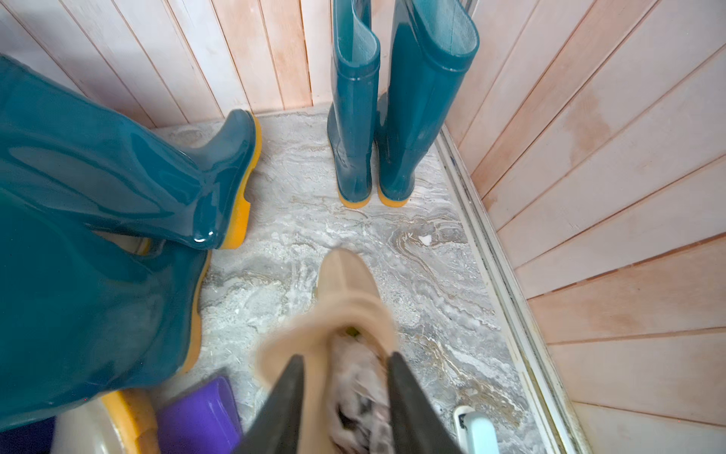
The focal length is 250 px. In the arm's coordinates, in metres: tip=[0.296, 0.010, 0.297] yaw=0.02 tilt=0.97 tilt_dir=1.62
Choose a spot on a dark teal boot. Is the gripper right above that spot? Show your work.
Dark teal boot: at (81, 161)
Where the gripper would land: (355, 372)
Offset right in the image ~ -0.299 m
Offset up in the image ~ 0.185 m
Image right, in the arm's axes = (cos(yaw), sin(yaw)) = (cos(0.02), sin(0.02)) = (1.000, 0.020)
Image up, in the arm's axes = (-sin(yaw), cos(yaw)) = (-0.020, 1.000)
Move = offset right * image right + offset up * image up = -0.299 * (1.000, 0.020) + 0.185 * (-0.020, 1.000) = (-0.303, 0.179) m
Goal = tip + move = (0.296, 0.010) + (-0.303, 0.179) = (-0.007, 0.189) m
Length of the move = sqrt((-0.303)**2 + 0.179**2) = 0.352 m
Lined up (within 0.02 m)? 0.352 >= 0.02, so no
